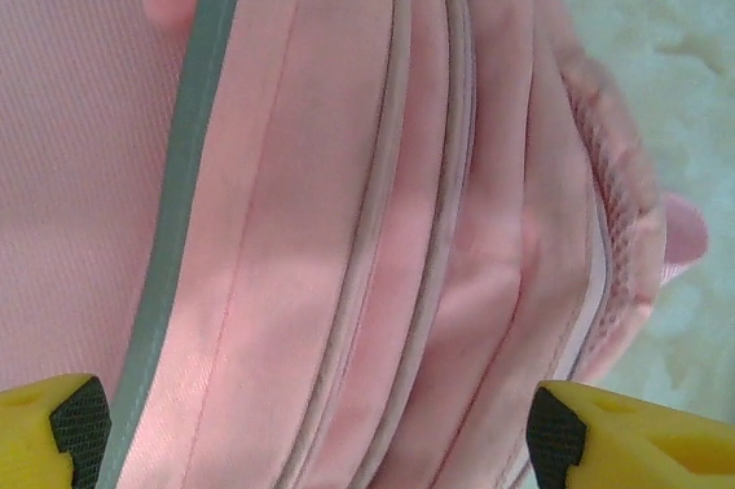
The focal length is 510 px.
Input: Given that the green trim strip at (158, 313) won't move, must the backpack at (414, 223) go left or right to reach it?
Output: Left
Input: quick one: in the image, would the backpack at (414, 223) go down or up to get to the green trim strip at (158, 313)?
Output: Down
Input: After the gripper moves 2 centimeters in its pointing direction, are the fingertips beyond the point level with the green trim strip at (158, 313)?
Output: No
